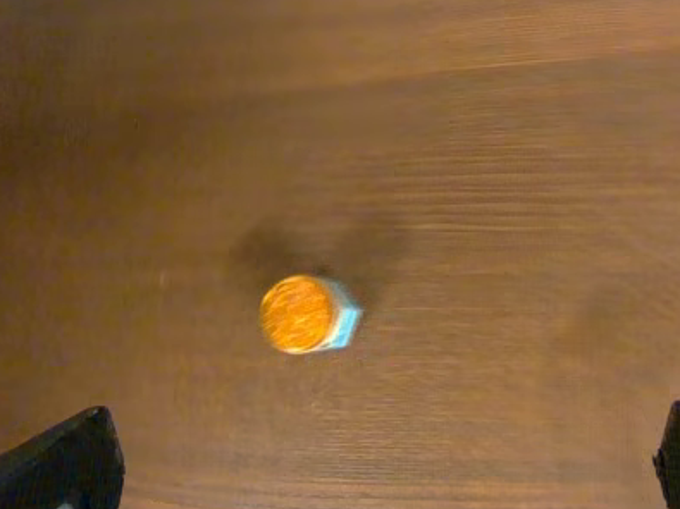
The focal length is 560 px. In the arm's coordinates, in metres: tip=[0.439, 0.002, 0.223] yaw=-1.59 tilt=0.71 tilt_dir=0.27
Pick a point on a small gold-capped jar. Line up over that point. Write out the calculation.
Small gold-capped jar: at (309, 306)
Spot straight below the gripper: (489, 386)
Error right in the picture ≈ -0.093 m
Error up in the picture ≈ 0.042 m
Picture right, in the arm's axes = (cos(yaw), sin(yaw)) = (cos(-1.59), sin(-1.59)) = (-0.019, -1.000)
Picture up, in the arm's axes = (-sin(yaw), cos(yaw)) = (1.000, -0.019)
Move = error right × picture right + error up × picture up = -0.093 × (-0.019, -1.000) + 0.042 × (1.000, -0.019) = (0.044, 0.092) m
Goal = tip + move = (0.439, 0.002) + (0.044, 0.092) = (0.483, 0.094) m
Distance to move = √(0.044² + 0.092²) = 0.102 m
Lined up already (within 0.02 m)? 0.102 ≥ 0.02, so no
